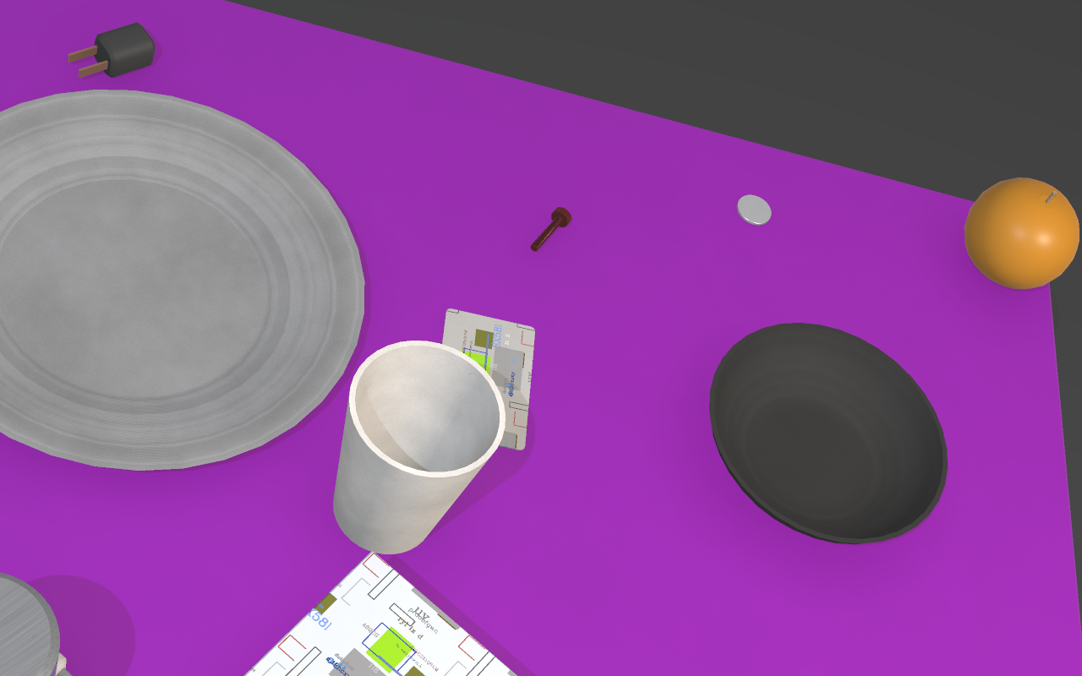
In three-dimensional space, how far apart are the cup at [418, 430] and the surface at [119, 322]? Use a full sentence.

A straight line from the cup at [418, 430] to the surface at [119, 322] would be 17.6 cm long.

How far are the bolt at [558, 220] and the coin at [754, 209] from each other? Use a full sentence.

The coin at [754, 209] lies at a distance from the bolt at [558, 220] of about 14.0 cm.

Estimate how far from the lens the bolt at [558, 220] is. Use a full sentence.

Measured from the camera, the bolt at [558, 220] is 113.4 cm away.

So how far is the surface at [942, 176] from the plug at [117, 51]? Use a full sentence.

The vector from the surface at [942, 176] to the plug at [117, 51] has a length of 141.4 cm.

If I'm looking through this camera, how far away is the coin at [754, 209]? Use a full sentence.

Along the camera's viewing axis, the coin at [754, 209] is 119.4 cm out.

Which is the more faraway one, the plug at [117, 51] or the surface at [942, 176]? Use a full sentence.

In terms of distance to the camera, between the plug at [117, 51] and the surface at [942, 176] the larger belongs to the surface at [942, 176].

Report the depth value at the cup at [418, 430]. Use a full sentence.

The distance from the camera to the cup at [418, 430] is 98.5 cm.

